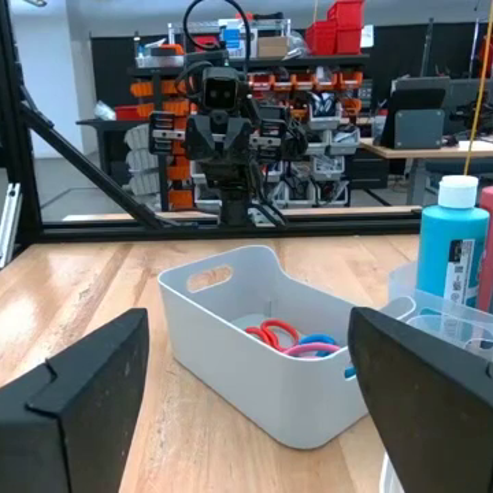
How far is the fingertip position from the bottle at column 453, row 219? Answer in inches. Answer: Around 11.9 inches.
How close are the fingertips to the scissors tub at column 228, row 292, distance-wise? Answer in inches. Answer: Around 14.2 inches.
